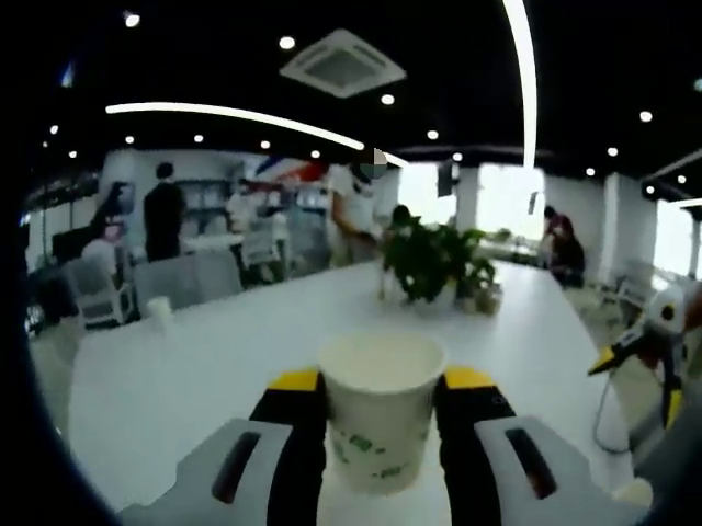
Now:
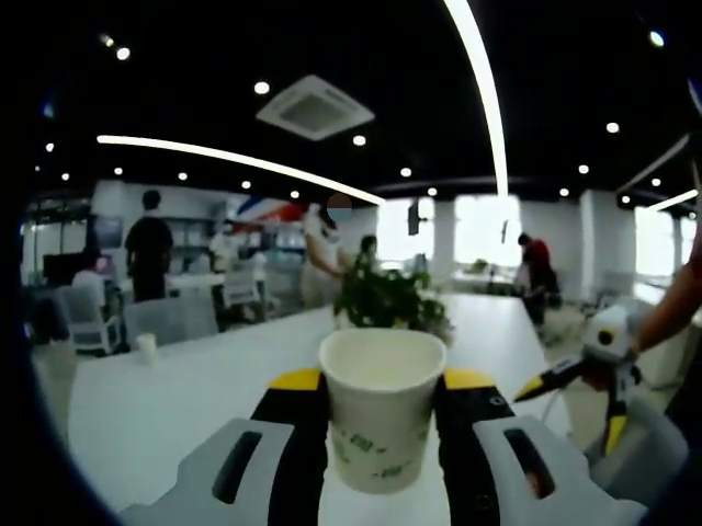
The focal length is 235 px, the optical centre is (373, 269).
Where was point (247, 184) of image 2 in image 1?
[266, 144]
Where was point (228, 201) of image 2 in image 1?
[246, 161]
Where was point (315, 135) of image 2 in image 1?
[341, 92]
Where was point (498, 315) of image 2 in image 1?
[535, 286]
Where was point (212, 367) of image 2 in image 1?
[230, 333]
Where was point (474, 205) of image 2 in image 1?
[499, 174]
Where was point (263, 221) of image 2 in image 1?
[283, 181]
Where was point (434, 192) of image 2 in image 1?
[460, 157]
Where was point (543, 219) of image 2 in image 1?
[568, 196]
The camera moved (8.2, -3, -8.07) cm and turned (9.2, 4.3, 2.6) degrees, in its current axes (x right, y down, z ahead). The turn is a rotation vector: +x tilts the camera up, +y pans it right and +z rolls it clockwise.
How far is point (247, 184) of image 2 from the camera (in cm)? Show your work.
In image 1: (266, 144)
Lens distortion: too large to triangulate
Depth by eye ≈ 551.5 cm
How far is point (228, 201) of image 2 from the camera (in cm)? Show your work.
In image 1: (246, 161)
Lens distortion: too large to triangulate
Depth by eye ≈ 537.6 cm
